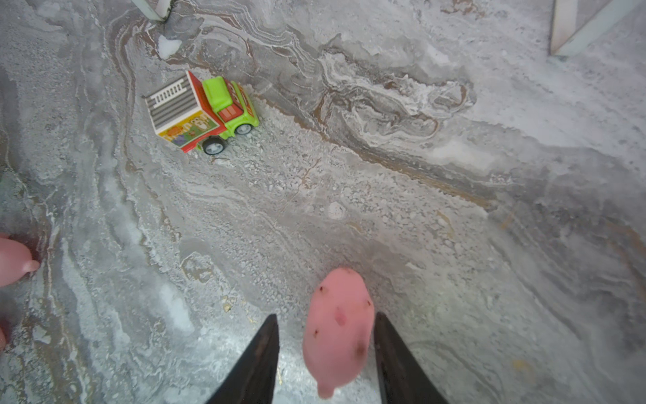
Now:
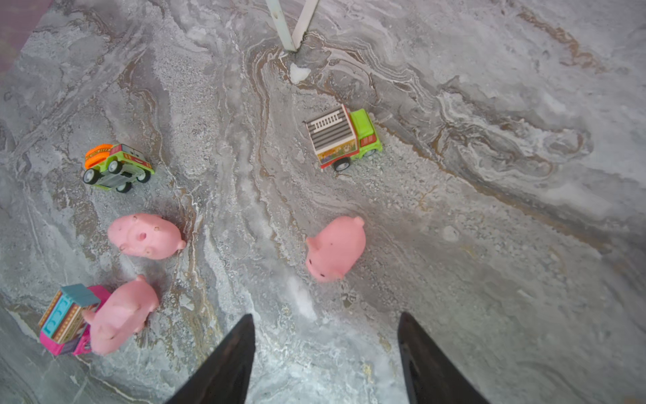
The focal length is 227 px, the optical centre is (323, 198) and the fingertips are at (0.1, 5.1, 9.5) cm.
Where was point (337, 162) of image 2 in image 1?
[205, 143]
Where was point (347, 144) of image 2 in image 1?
[195, 118]
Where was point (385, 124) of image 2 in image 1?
[264, 95]
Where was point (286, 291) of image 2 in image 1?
[158, 302]
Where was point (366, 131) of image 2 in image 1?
[221, 101]
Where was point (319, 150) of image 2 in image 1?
[160, 128]
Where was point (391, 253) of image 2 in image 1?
[274, 241]
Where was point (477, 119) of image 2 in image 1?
[360, 79]
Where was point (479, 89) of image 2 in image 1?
[362, 46]
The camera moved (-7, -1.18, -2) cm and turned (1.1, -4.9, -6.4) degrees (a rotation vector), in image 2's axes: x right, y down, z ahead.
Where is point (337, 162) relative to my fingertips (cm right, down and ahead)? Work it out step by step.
Match in image 1: (205, 143)
Lens distortion: small
Corrected for the turn = (205, 143) rotated by (-1.1, 4.9, 6.4) degrees = (235, 138)
Parallax in x = 235 - 337 = -102 px
Pixels from centre = 235 - 323 = -88 px
Depth = (focal length · move right - pixels from centre · move ahead) / parallax = (227 · (-7) - (-88) · (-2)) / (-102) = (-1589 - 176) / (-102) = -1765 / (-102) = 17.3 cm
Right of the camera ≈ 1.1 cm
Down from the camera ≈ -2.6 cm
Offset = (right, down, depth) - fingertips = (1.1, -2.6, 17.3) - (0.1, 5.1, 9.5) = (1.0, -7.7, 7.8) cm
Between the fingers? no
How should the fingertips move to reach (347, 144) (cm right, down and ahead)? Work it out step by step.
Match in image 1: (195, 118)
Lens distortion: small
Corrected for the turn = (195, 118) rotated by (-1.1, 4.9, 6.4) degrees = (229, 114)
Parallax in x = 229 - 347 = -118 px
Pixels from centre = 229 - 323 = -94 px
Depth = (focal length · move right - pixels from centre · move ahead) / parallax = (227 · (-7) - (-94) · (-2)) / (-118) = (-1589 - 188) / (-118) = -1777 / (-118) = 15.1 cm
Right of the camera ≈ 1.6 cm
Down from the camera ≈ -3.4 cm
Offset = (right, down, depth) - fingertips = (1.6, -3.4, 15.1) - (0.1, 5.1, 9.5) = (1.5, -8.5, 5.6) cm
Between the fingers? no
